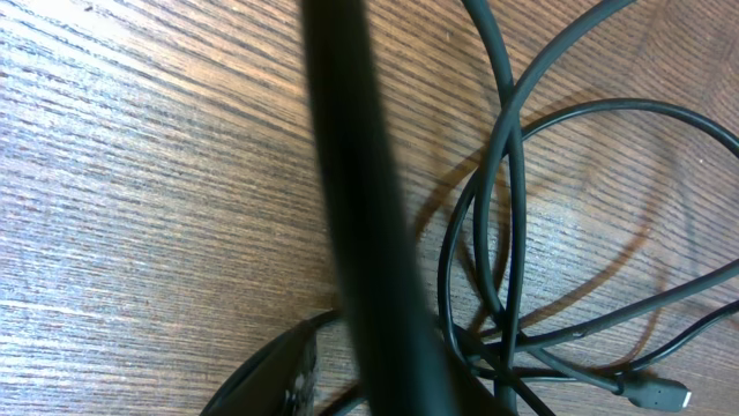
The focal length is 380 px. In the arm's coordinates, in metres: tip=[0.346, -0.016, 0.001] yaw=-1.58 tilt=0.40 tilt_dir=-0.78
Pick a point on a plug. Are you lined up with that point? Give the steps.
Plug: pixel (655, 393)
Spot straight below the gripper: (355, 322)
Error right in the picture ≈ 0.129 m
Error up in the picture ≈ -0.050 m
Picture right, in the arm's axes = (cos(yaw), sin(yaw)) = (cos(-1.58), sin(-1.58)) = (-0.009, -1.000)
Picture up, in the arm's axes = (-sin(yaw), cos(yaw)) = (1.000, -0.009)
Move = error right × picture right + error up × picture up = 0.129 × (-0.009, -1.000) + (-0.050) × (1.000, -0.009) = (-0.051, -0.129) m
New position = tip + move = (0.346, -0.016) + (-0.051, -0.129) = (0.295, -0.145) m
Distance to move = √((-0.051)² + (-0.129)²) = 0.139 m
Lined up (within 0.02 m)? 0.139 ≥ 0.02, so no
